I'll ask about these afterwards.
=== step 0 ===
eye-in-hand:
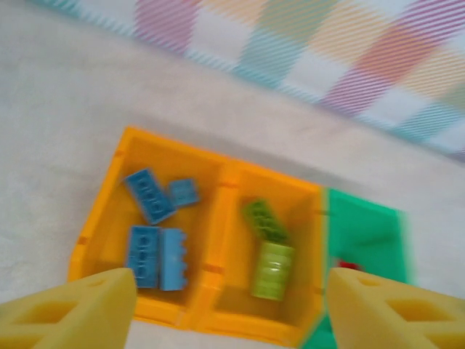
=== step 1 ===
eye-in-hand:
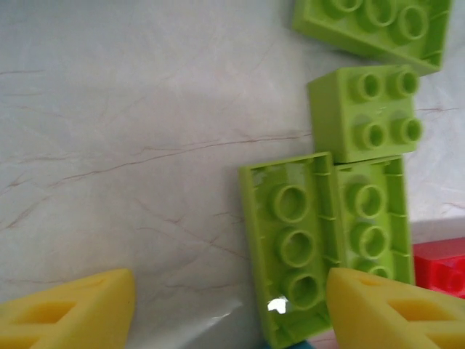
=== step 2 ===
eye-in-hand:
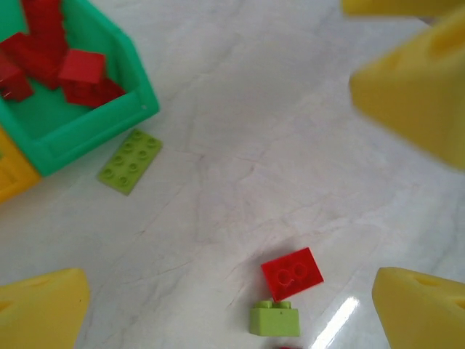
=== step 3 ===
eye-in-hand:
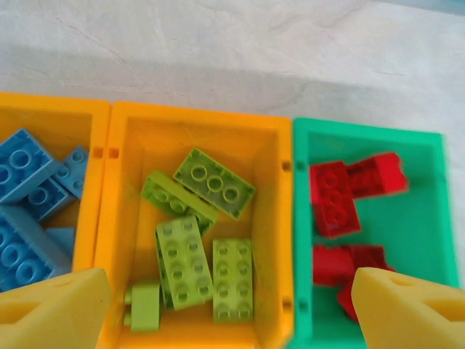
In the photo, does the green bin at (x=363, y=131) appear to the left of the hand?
No
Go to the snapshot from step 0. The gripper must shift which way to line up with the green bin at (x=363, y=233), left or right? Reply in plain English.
Right for the green bin at (x=363, y=233).
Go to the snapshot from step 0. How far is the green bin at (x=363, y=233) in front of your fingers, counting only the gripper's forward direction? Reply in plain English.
Around 26.6 cm to go.
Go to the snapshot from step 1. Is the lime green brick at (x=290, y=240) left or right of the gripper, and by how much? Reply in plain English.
About 2.2 cm to the right.
